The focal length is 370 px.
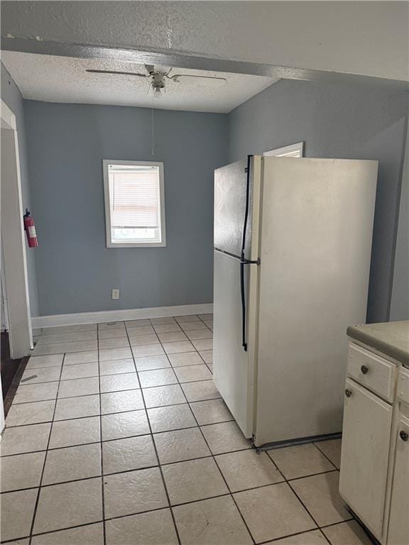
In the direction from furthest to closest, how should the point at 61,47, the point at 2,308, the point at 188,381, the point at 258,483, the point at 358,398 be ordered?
the point at 2,308 > the point at 188,381 > the point at 258,483 > the point at 358,398 > the point at 61,47

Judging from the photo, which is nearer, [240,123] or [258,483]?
[258,483]

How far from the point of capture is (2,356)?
3.44 m

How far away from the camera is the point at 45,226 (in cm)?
416

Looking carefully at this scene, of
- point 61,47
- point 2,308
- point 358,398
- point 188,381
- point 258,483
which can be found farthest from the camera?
point 2,308

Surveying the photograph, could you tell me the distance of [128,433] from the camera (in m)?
2.31

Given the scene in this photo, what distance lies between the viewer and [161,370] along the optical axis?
319 cm

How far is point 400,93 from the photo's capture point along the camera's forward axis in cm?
197

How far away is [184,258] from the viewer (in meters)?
4.72

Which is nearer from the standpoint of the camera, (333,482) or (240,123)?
(333,482)

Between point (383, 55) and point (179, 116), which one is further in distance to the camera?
point (179, 116)

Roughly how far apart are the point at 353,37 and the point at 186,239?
10.7ft

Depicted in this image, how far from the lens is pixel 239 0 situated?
142cm

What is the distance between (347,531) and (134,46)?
7.05 feet

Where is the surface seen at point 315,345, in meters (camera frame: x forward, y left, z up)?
(2.15, -0.64, -0.43)

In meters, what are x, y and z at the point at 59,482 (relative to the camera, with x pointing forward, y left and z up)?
(1.91, 0.75, -1.08)

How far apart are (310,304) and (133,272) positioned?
2.86 metres

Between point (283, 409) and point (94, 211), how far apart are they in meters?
3.15

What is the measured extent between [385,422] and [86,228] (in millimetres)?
3729

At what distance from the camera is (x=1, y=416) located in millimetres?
2328

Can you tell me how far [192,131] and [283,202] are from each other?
2.91 meters

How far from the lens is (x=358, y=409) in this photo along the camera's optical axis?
154 cm

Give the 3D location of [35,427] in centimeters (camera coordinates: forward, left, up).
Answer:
(237, 108, -99)
